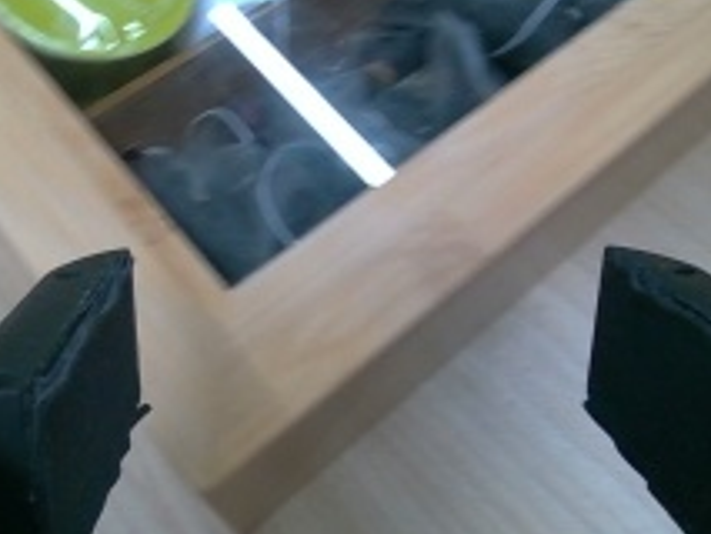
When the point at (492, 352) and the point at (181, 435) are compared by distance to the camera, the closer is the point at (181, 435).
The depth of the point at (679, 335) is 8 centimetres.
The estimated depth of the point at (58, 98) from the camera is 14 centimetres.
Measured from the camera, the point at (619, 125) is 15 centimetres away.
